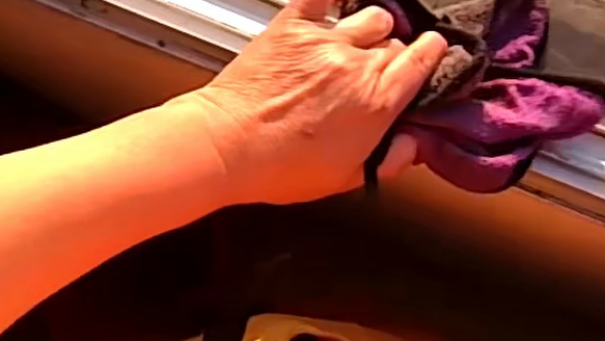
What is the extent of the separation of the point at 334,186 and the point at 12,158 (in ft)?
0.495

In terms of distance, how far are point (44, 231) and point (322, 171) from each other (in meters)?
0.133

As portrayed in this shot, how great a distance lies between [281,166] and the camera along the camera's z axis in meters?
0.368

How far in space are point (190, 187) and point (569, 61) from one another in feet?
0.865

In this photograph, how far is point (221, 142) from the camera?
0.357 meters

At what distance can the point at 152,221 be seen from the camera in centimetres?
35.2

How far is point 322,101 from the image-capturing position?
1.202 feet

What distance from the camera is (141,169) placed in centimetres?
34.3

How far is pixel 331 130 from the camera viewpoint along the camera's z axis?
0.368 metres

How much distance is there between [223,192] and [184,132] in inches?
1.38

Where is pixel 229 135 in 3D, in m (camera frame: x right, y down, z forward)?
(-0.035, -0.017, 0.359)

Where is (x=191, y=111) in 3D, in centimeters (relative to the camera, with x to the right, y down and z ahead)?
(-5.4, -2.9, 36.3)

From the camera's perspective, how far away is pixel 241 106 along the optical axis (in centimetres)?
36.8

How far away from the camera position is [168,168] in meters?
0.348

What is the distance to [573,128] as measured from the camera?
41.0 cm

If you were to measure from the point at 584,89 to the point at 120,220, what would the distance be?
27.0 centimetres

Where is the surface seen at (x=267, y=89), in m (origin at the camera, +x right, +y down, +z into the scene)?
(-0.017, -0.041, 0.369)
